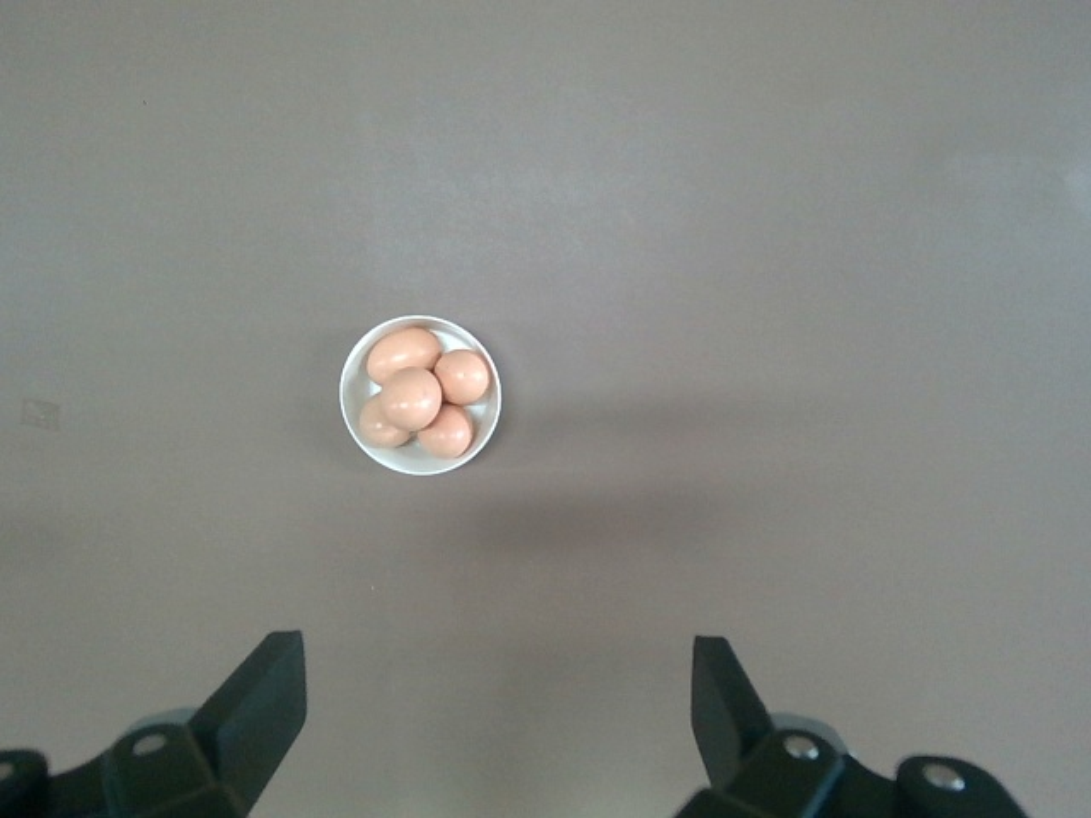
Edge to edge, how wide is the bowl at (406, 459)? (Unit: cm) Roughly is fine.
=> 12 cm
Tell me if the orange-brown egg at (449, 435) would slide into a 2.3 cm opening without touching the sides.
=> No
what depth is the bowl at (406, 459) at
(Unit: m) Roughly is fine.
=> 0.50 m
